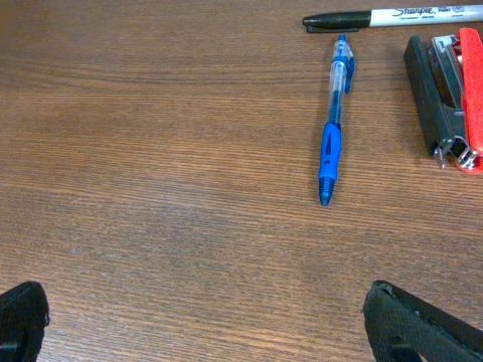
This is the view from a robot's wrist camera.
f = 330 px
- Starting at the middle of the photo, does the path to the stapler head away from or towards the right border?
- towards
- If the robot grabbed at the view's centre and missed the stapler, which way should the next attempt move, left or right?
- right
